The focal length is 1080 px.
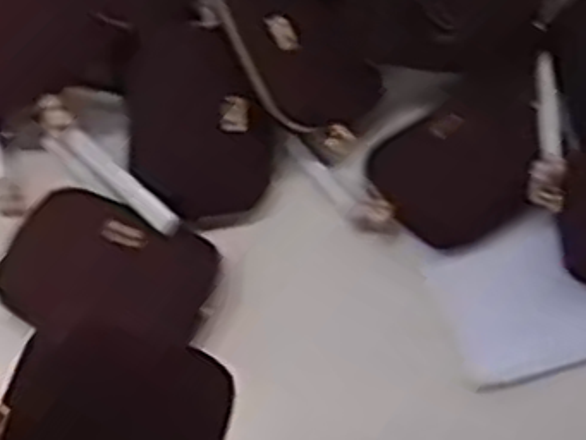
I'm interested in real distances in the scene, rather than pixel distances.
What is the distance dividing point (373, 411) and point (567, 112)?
23.0cm

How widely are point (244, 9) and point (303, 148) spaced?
0.090 meters

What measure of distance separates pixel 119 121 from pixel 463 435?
28.3 centimetres

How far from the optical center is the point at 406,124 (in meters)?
0.666

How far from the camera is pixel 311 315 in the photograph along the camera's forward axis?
1.986 feet

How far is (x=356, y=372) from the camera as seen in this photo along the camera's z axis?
1.911 ft

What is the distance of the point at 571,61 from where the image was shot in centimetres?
66.2

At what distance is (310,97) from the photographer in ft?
2.135

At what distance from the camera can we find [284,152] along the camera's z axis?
662 millimetres

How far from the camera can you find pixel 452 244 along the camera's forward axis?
624 mm

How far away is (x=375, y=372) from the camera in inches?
22.97

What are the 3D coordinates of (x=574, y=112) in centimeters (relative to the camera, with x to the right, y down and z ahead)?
(17.6, -6.7, 66.5)

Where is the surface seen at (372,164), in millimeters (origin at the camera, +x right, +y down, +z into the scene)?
(46, -33, 632)

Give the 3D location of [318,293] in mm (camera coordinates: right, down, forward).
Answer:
(15, 41, 615)

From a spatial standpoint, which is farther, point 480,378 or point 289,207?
point 289,207

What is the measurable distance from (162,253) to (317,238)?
9.2 cm

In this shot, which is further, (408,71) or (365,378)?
(408,71)

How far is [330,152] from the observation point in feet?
2.163

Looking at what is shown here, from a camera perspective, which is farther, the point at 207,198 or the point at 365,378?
the point at 207,198

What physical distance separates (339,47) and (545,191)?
0.154 metres
